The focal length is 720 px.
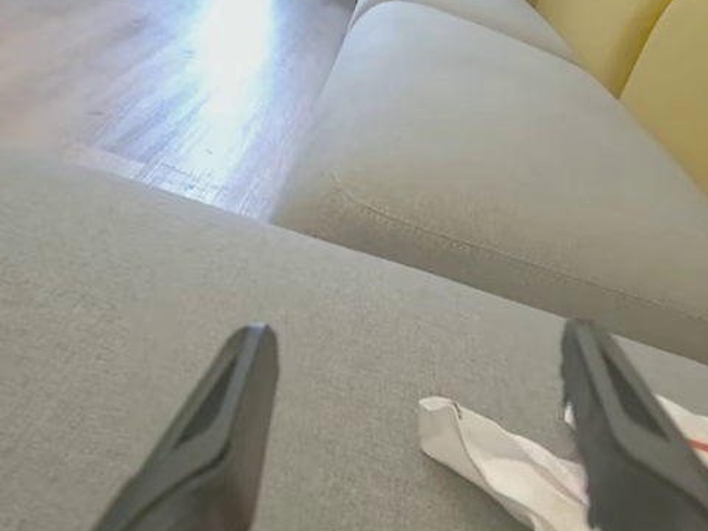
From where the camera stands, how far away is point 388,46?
1.099 meters

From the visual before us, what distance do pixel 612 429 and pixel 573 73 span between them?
149.9 cm

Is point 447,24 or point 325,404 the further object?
point 447,24

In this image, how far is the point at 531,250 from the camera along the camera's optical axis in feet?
2.094

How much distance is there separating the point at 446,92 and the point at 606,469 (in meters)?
0.876

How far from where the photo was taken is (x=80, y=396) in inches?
11.00

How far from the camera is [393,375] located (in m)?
0.343

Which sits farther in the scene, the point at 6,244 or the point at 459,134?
the point at 459,134

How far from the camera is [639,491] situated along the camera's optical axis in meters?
0.074

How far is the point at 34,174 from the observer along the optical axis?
1.429 ft

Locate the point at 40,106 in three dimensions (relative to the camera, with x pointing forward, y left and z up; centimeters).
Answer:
(136.5, 57.0, 28.9)

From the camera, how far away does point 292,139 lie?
5.377 ft

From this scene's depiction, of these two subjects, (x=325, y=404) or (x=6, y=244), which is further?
(x=6, y=244)

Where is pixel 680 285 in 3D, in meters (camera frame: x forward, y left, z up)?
(0.660, -0.310, -0.019)

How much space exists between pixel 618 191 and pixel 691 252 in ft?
0.368

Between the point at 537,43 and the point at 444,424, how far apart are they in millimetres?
1604

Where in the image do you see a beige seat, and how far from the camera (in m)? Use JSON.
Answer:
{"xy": [503, 191], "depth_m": 0.684}

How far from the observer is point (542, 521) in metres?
0.255
